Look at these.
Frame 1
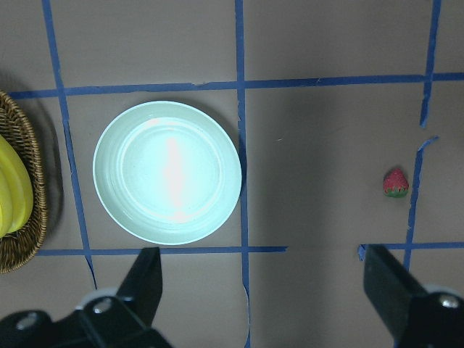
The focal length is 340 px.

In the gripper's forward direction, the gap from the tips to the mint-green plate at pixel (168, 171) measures 30.9 cm.
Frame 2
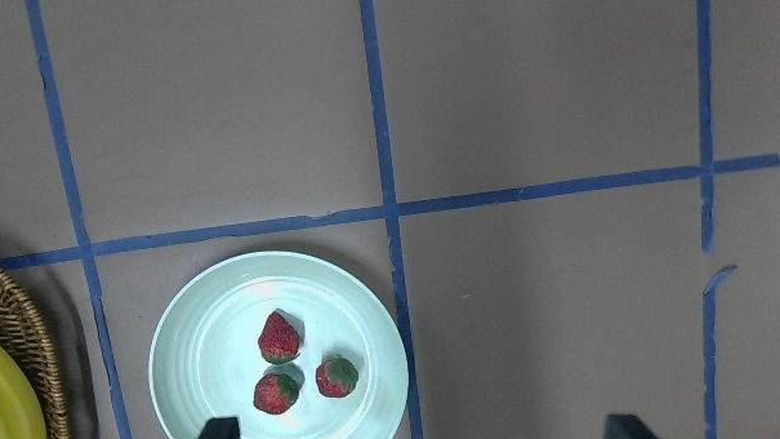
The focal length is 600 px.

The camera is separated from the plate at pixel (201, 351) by 47.7 cm.
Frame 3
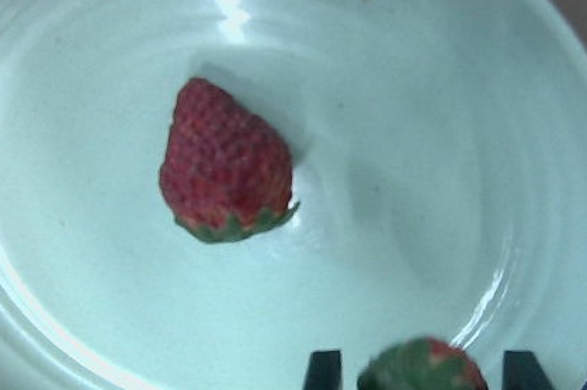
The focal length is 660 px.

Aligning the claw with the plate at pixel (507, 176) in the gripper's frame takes 2.1 cm to the right and 4.9 cm up.
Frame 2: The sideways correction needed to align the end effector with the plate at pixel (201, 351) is 15.8 cm to the left.
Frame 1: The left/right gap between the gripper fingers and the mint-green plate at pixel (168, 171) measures 11.4 cm to the left.
